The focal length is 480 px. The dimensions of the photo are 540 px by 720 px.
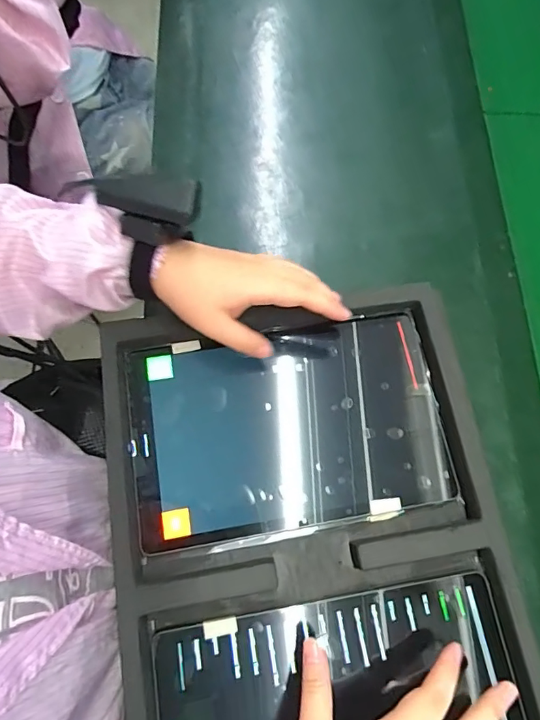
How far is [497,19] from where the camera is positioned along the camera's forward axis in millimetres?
697

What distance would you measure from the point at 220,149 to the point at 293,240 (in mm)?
150

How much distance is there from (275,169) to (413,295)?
0.762 feet

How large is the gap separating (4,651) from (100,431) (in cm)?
24.0

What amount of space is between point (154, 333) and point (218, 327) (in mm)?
66

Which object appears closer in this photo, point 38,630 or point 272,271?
point 38,630

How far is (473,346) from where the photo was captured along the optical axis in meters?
0.48

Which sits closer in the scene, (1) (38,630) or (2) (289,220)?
(1) (38,630)

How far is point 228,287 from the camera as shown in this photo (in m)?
0.36

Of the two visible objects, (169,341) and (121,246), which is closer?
(121,246)

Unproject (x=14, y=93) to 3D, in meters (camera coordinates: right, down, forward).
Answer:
(-0.252, -0.263, 0.474)

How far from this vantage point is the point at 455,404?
0.41 m

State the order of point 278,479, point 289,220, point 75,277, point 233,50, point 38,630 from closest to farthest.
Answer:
point 38,630, point 75,277, point 278,479, point 289,220, point 233,50

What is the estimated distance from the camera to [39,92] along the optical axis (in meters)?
0.47

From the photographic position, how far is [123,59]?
30.20 inches

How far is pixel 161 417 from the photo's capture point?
393 millimetres

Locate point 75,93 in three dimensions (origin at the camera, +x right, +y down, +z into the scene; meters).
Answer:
(-0.285, -0.390, 0.703)

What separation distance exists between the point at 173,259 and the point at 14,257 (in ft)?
0.39

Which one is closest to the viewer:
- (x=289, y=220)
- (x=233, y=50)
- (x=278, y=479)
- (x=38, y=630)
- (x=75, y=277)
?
(x=38, y=630)

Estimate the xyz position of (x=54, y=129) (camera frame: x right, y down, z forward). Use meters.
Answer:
(-0.308, -0.329, 0.686)

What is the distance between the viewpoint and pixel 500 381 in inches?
18.59

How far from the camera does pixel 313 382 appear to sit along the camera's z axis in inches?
16.12

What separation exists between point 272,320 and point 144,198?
14.3 centimetres
